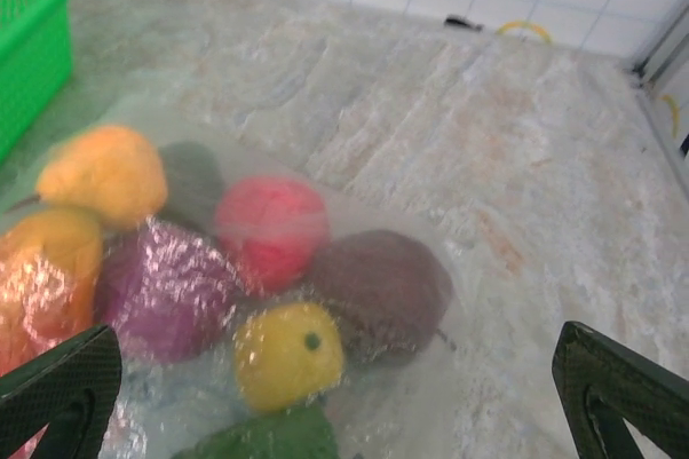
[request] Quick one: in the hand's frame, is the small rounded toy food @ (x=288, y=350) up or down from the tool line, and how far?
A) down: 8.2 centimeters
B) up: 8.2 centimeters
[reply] A) down: 8.2 centimeters
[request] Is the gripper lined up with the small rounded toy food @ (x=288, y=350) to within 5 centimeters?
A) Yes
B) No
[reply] B) No
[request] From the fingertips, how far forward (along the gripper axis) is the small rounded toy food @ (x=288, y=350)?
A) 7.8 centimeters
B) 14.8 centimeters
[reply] A) 7.8 centimeters
